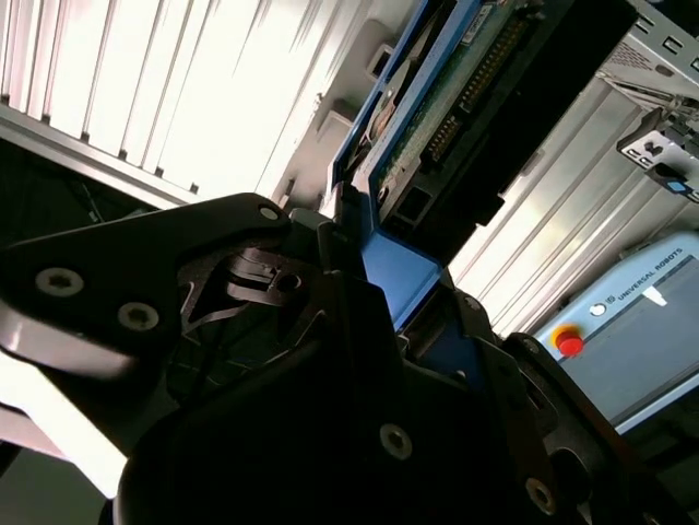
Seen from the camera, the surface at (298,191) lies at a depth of 0.463 metres.
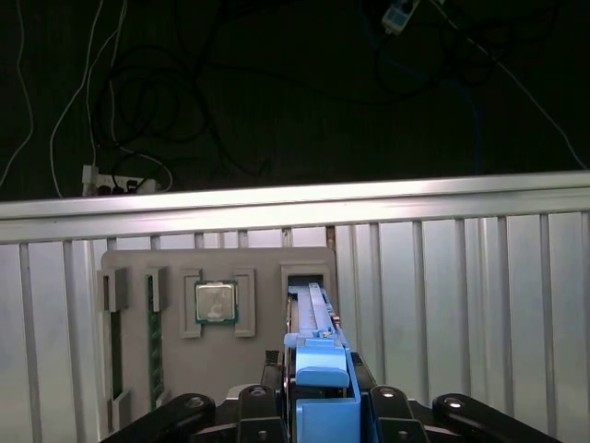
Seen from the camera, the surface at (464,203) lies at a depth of 0.336 metres.
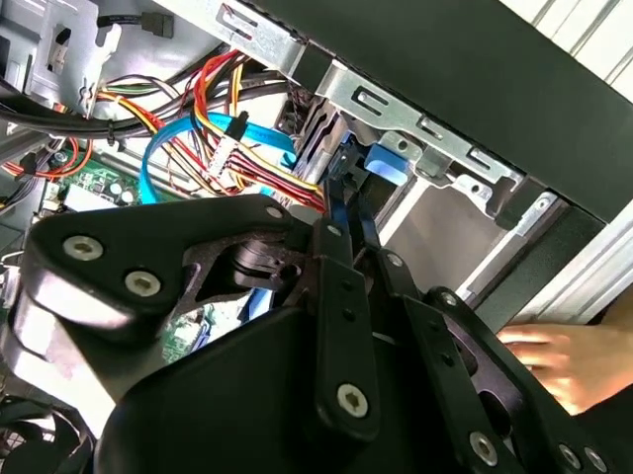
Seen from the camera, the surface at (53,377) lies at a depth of 0.072 metres.
